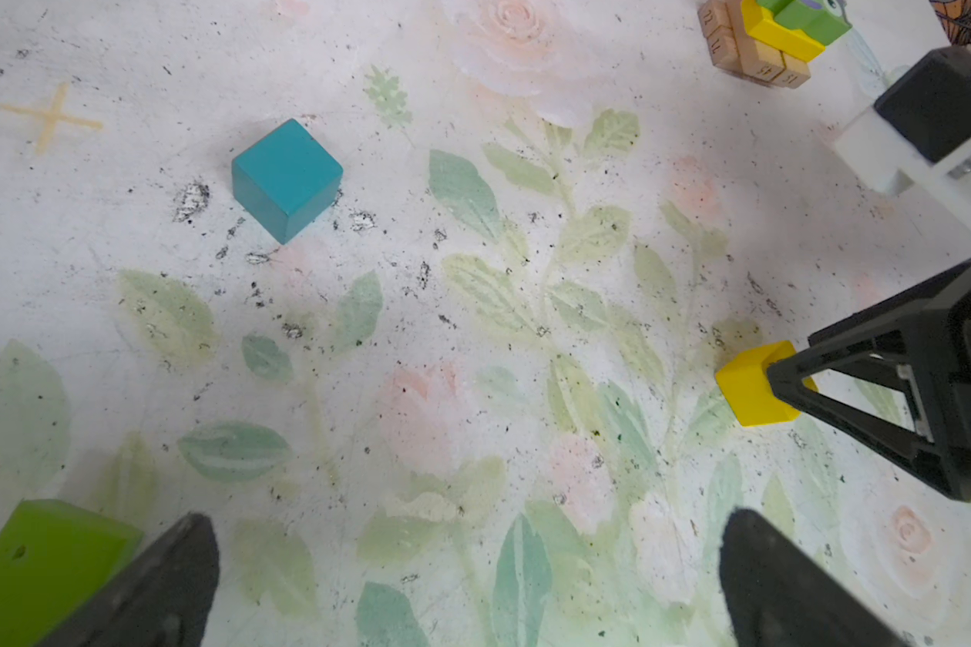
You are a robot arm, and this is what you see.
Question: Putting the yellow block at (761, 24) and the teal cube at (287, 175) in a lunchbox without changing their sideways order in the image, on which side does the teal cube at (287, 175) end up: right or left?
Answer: Left.

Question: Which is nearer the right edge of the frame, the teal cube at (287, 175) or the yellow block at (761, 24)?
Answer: The yellow block.

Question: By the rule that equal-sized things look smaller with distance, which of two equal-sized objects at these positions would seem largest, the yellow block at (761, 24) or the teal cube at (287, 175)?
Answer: The teal cube.

